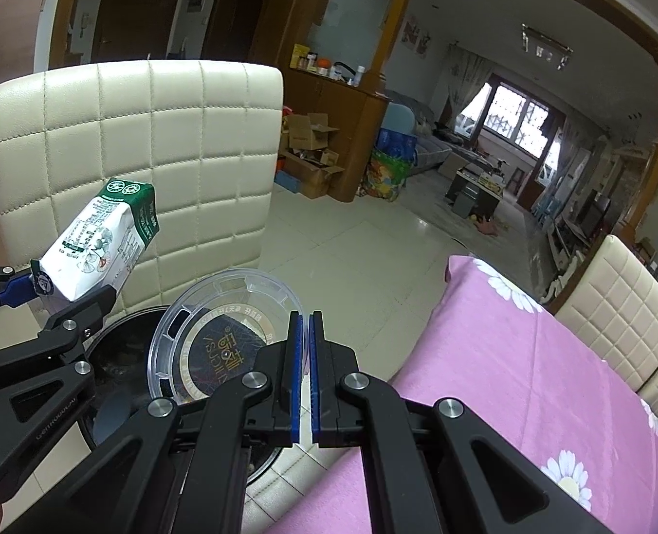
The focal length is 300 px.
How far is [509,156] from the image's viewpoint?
4570mm

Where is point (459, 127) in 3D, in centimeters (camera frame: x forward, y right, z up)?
(485.9, 251.0, 258.7)

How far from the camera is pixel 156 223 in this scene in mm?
195

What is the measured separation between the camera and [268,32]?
6.097 feet

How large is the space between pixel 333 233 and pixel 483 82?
4.78 metres

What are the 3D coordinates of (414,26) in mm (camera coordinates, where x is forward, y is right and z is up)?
(2990, 1246, 3225)

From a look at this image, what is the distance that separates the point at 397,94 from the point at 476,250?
8.438ft

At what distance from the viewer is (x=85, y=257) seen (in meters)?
0.12

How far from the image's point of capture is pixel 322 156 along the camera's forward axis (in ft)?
6.75

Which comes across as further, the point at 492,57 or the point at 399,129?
the point at 492,57

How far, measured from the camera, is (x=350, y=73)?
2.00 meters

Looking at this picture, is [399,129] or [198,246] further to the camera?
[399,129]

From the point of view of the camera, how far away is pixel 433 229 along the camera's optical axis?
2.45m

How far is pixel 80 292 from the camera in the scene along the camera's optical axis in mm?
114

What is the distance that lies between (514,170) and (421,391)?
5810 mm

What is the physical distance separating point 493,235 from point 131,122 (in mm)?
3327

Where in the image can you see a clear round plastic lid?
(220,329)

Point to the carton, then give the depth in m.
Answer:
(98, 246), 0.130 m

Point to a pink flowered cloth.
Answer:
[502,377]
